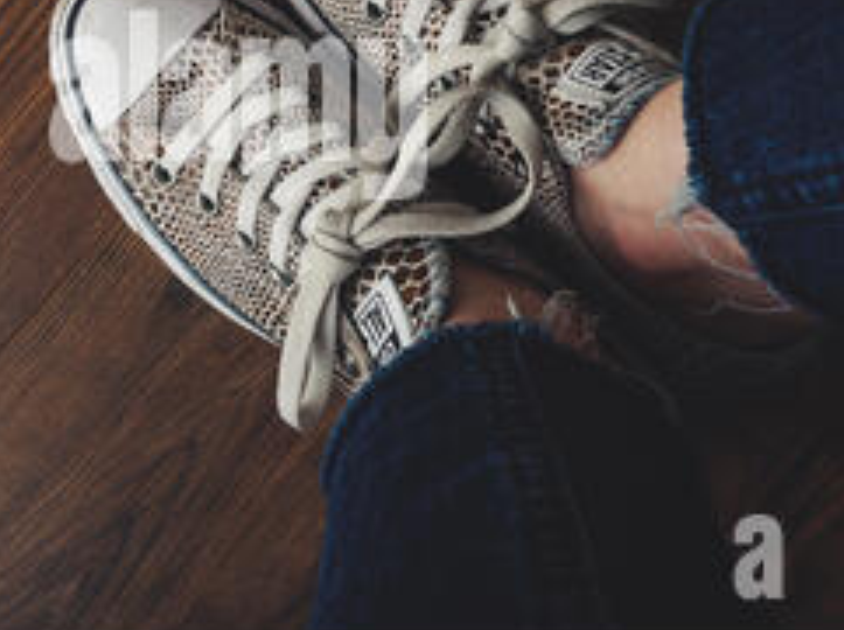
<question>Can you tell me whether the pair of sneakers at column 369, row 92 or the shoe tongue at column 593, row 92 is closer to the camera? Reply in plain English.</question>
<answer>I'd say the shoe tongue.</answer>
<question>Could you estimate how far the white rubber toe cap at column 131, row 36 is from the camera? A rough figure will do. Reply in plain English.</question>
<answer>Estimated at 52cm.</answer>
